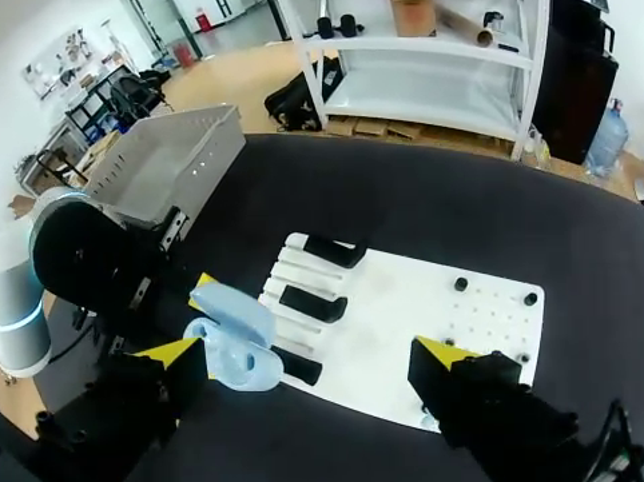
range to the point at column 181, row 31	112 inches
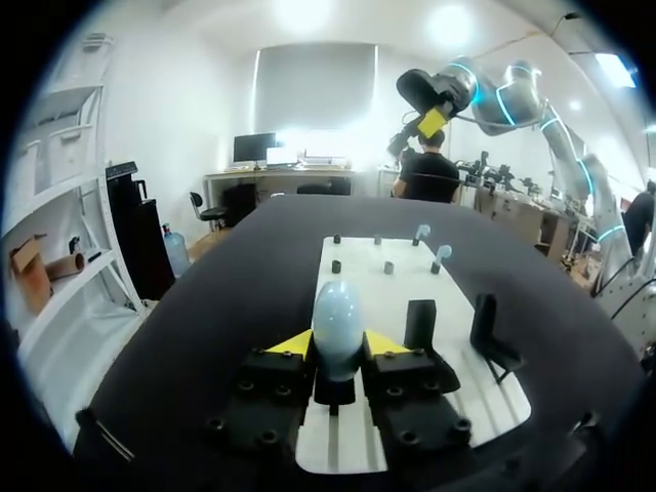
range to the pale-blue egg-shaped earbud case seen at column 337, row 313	4 inches
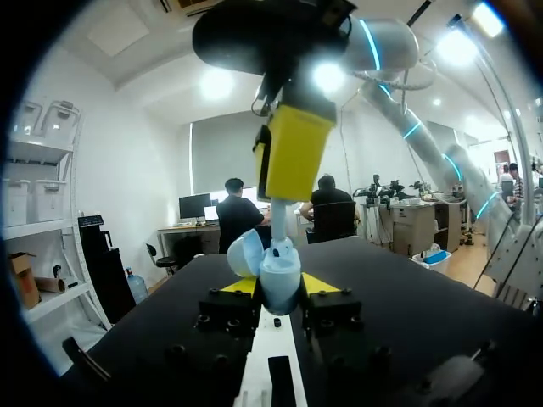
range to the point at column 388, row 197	70 inches
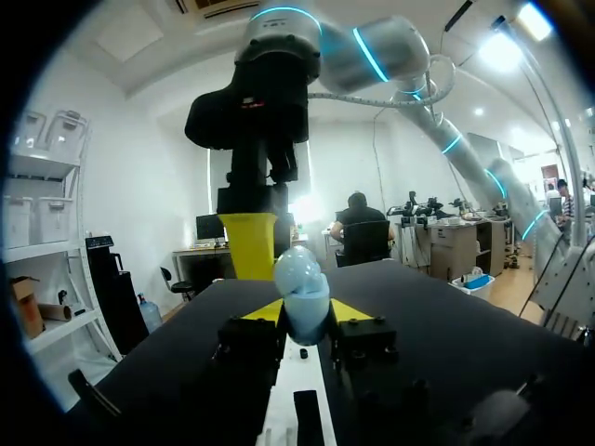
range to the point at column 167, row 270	58 inches
